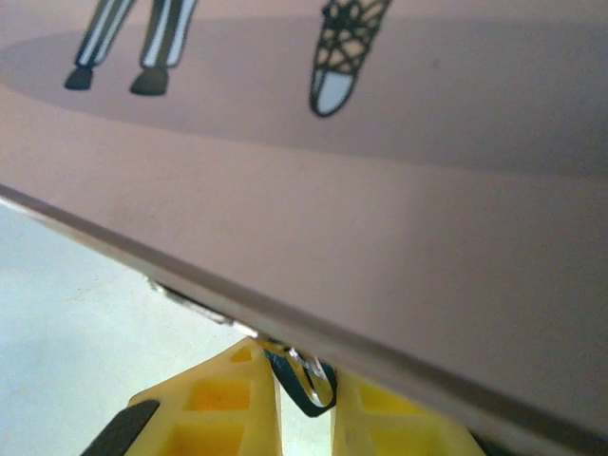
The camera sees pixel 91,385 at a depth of 15.9 cm.
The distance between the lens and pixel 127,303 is 15.8 cm.
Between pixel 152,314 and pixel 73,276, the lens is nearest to pixel 152,314.
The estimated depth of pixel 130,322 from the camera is 15.5 cm.
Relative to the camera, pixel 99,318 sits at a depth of 16.4 cm.
